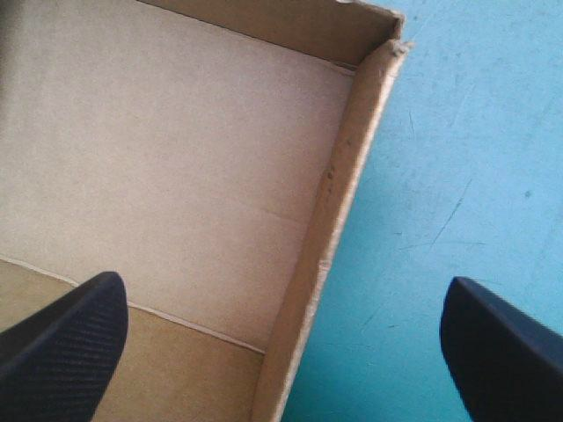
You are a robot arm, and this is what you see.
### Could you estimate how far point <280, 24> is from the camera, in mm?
211 mm.

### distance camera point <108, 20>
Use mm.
255 mm.

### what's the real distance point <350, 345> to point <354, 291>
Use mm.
33 mm.

